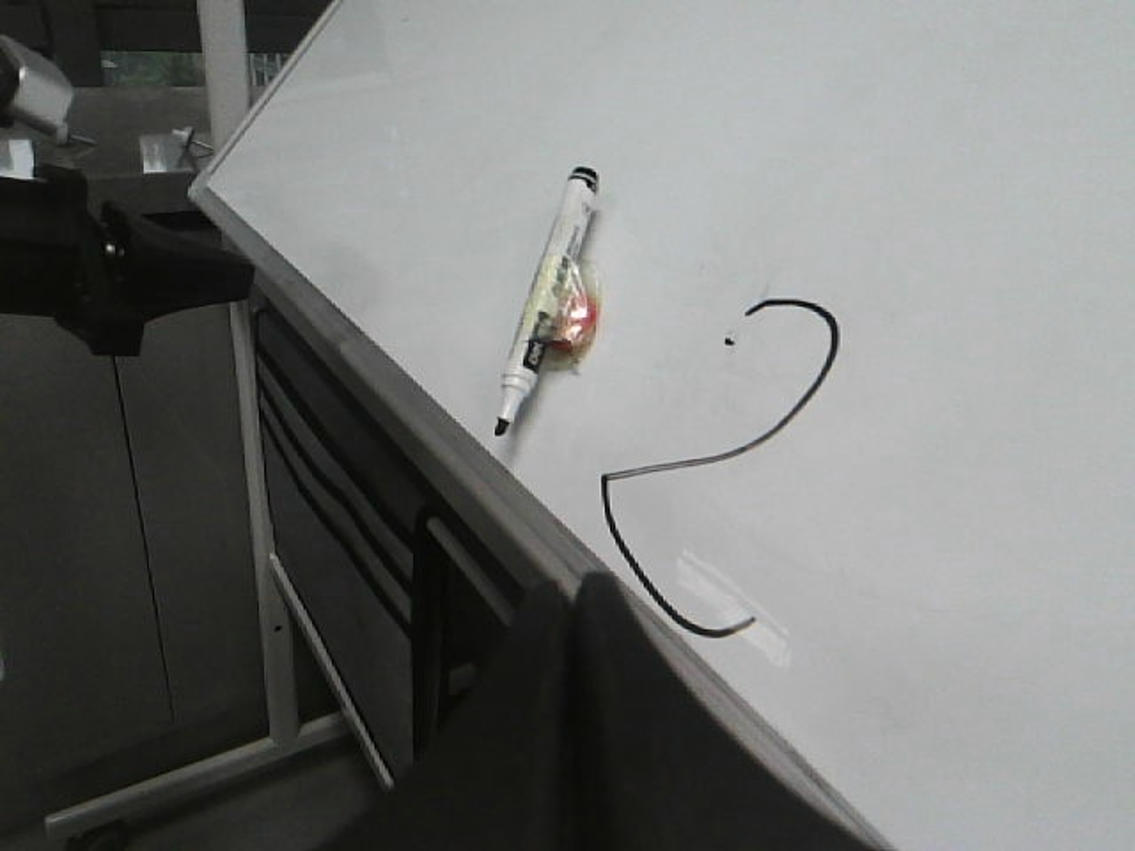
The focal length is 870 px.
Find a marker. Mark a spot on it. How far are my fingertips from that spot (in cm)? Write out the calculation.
Where the fingertips would meet: pixel (579, 642), depth ≈ 11.7 cm
Marker: pixel (564, 240), depth ≈ 39.5 cm
Forward = object depth − fingertip depth = 39.5 − 11.7 = 27.8 cm
Right of the fingertips ≈ -0.5 cm
Down from the fingertips ≈ -10.8 cm
Straight-line distance = √(forward² + right² + down²) = √(27.8² + (-0.5)² + (-10.8)²) = 29.8 cm
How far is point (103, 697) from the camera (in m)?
1.106
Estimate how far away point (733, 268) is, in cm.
35.6
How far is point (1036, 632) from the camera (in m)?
0.231
